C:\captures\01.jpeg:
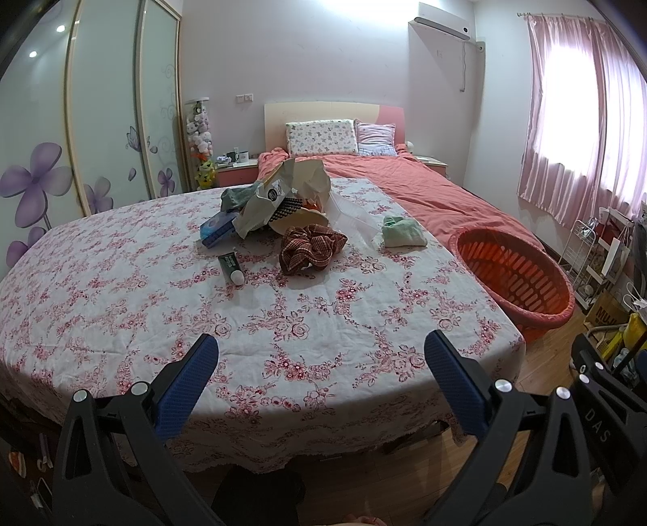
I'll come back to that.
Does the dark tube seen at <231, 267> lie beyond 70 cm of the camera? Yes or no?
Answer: No
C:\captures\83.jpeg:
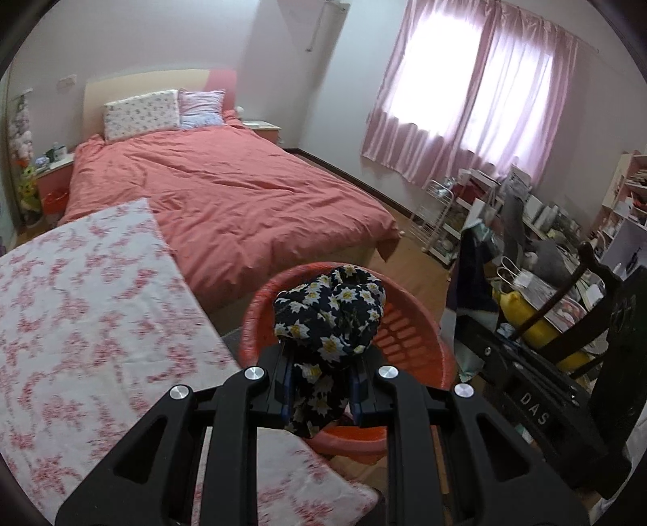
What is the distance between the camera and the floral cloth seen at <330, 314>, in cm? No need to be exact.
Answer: Approx. 9 cm
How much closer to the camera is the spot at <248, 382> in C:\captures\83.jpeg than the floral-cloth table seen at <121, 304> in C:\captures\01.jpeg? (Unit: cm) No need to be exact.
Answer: 17 cm
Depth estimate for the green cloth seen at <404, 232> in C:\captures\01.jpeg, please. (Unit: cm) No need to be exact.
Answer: Approx. 35 cm
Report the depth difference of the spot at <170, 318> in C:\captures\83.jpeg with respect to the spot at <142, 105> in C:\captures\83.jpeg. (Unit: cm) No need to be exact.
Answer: Approx. -103 cm
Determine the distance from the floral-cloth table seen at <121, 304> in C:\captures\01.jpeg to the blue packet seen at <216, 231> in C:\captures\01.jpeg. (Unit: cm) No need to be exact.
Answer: Approx. 17 cm
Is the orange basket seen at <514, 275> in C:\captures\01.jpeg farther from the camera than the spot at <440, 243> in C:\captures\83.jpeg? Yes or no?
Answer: No
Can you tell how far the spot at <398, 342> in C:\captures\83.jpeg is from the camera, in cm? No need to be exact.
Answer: Approx. 40 cm
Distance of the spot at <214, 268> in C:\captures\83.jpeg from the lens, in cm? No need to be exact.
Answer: Approx. 64 cm
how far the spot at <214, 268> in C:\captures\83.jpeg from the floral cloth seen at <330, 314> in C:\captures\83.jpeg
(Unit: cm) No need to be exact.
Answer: Approx. 62 cm
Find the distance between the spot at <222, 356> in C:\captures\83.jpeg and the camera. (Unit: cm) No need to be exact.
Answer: Approx. 22 cm
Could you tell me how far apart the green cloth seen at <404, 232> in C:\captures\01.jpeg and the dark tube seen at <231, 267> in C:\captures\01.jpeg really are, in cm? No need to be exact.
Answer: Approx. 25 cm
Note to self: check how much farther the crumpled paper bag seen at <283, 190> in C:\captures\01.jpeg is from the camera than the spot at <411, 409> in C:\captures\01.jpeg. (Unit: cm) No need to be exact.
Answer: Approx. 15 cm
